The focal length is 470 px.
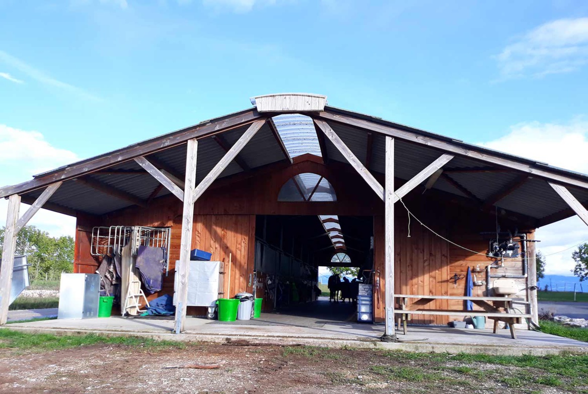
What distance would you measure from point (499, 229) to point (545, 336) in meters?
2.76

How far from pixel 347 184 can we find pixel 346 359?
5797 mm

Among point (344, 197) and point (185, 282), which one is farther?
point (344, 197)

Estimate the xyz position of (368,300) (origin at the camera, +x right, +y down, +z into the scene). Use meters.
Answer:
(1.67, 2.34, 10.69)

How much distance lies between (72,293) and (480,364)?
27.2ft

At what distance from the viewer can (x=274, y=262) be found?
15.8 metres

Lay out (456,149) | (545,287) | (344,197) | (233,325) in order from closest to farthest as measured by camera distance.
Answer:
(456,149), (233,325), (344,197), (545,287)

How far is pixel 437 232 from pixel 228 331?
5.53m

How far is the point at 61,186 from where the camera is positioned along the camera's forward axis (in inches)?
392

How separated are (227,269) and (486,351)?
21.5 feet

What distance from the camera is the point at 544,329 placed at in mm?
10039

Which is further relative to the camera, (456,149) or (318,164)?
(318,164)

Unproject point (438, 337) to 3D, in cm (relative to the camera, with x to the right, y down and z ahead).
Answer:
(245, 238, 802)

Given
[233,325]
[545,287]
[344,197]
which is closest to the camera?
[233,325]

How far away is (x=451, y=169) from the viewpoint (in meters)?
9.21

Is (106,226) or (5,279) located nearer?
(5,279)

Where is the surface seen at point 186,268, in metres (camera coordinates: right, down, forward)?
(-1.86, 1.23, 8.22)

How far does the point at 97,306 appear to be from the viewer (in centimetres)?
1080

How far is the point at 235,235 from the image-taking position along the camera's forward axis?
39.3ft

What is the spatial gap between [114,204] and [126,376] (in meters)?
7.43

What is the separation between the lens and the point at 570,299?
1359 inches

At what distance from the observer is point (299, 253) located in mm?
22500

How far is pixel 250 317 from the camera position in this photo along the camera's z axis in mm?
10906
